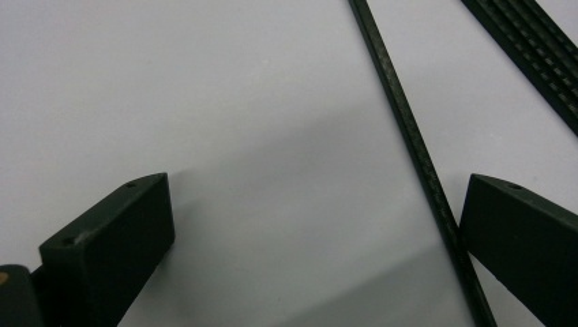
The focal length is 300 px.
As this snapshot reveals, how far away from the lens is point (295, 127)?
0.391 ft

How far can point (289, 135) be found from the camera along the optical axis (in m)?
0.12

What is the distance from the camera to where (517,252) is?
0.238ft

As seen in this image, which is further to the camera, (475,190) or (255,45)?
(255,45)

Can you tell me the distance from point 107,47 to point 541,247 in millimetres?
163

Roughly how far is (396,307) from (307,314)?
1.26 inches

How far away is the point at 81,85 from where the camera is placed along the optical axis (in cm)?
12.3

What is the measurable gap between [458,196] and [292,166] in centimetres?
6.5

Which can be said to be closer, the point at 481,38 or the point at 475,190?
the point at 475,190

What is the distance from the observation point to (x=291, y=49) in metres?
0.13

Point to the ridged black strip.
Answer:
(524, 52)

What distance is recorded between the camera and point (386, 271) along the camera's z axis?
10.8 centimetres

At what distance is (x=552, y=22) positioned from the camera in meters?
0.12

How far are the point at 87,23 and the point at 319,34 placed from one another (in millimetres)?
101

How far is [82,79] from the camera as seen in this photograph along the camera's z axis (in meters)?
0.12

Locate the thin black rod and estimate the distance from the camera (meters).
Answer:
(409, 134), 0.116 meters

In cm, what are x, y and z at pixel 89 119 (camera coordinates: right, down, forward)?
(-8.1, -1.8, 12.0)

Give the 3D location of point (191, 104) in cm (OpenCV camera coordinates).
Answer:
(-3.9, -2.4, 12.1)
